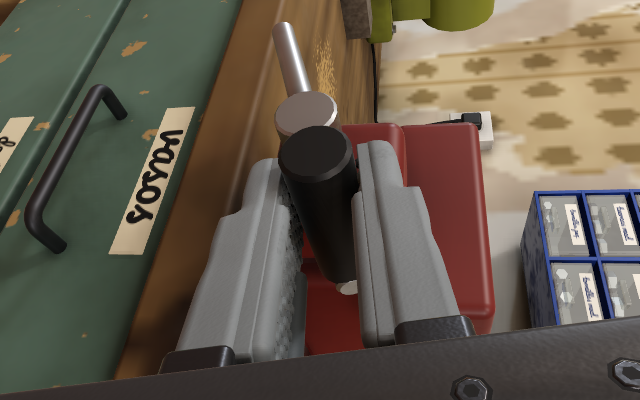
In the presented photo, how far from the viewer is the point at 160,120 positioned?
1.251 feet

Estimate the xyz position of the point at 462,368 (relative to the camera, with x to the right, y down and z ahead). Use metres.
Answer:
(0.018, 0.021, 0.061)

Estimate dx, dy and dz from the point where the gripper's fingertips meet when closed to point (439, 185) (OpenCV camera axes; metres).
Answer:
(0.061, -0.004, 0.109)

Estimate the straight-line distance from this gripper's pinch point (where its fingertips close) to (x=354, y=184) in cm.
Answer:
1.9

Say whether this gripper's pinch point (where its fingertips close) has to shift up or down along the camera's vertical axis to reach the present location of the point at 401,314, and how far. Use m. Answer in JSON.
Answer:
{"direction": "down", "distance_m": 0.022}

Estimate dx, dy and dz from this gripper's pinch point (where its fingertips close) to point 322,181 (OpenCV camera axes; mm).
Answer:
(-2, -1, -28)

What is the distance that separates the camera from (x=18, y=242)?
1.096ft

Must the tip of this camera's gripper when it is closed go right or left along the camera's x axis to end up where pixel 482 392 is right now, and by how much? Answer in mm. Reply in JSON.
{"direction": "right", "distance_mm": 16}

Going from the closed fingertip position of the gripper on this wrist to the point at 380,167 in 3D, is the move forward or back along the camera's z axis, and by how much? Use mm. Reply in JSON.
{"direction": "back", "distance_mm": 25}

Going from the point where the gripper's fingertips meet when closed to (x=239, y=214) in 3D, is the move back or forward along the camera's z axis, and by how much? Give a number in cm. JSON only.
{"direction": "back", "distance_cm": 3.2}

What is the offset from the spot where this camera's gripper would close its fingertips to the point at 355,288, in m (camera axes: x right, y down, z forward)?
(0.010, 0.034, 0.020)

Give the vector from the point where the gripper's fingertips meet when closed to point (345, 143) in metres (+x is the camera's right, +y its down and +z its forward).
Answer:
(0.004, -0.012, -0.024)

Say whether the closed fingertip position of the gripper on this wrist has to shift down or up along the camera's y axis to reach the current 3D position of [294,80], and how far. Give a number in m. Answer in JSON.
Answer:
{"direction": "up", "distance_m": 0.053}

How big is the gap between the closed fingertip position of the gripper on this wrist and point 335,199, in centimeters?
2.2

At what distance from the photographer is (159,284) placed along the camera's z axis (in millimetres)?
264

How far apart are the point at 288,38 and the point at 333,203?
15.0 cm

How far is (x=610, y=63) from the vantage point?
1106 millimetres

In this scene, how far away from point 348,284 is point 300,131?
6.1cm

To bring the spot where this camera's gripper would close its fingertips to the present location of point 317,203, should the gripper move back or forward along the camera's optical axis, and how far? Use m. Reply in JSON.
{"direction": "back", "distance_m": 0.021}
